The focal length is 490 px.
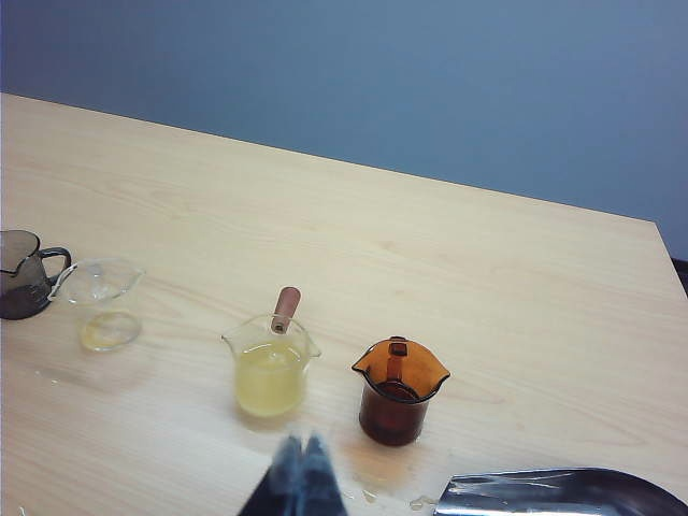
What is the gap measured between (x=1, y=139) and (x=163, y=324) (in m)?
0.475

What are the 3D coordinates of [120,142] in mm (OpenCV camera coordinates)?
(-342, -170, 733)

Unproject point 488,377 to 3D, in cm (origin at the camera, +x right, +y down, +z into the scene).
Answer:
(12.5, 10.9, 44.2)

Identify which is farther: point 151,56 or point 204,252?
point 151,56

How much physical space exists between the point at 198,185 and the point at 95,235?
15.2 centimetres

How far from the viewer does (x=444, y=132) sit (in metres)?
0.698

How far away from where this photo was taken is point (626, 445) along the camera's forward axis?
0.399 m

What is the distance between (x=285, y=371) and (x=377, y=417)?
7.9 cm

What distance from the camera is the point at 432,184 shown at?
2.360 feet

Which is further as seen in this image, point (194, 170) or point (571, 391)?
point (194, 170)

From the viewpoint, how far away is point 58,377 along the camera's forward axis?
39.9 cm

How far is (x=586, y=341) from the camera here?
0.491m

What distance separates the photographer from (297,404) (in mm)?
399

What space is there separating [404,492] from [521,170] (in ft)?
1.659

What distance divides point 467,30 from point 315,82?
0.700ft

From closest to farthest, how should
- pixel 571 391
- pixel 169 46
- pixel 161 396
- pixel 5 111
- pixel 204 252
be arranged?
1. pixel 161 396
2. pixel 571 391
3. pixel 204 252
4. pixel 169 46
5. pixel 5 111

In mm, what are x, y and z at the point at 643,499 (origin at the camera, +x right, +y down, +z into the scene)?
(189, 157, 315)

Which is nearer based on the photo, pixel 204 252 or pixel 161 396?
pixel 161 396

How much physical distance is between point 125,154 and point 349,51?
1.149 ft

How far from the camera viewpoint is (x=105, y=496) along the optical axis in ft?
1.083

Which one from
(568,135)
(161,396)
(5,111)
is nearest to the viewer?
(161,396)

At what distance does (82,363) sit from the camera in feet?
1.356

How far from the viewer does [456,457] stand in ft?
1.237
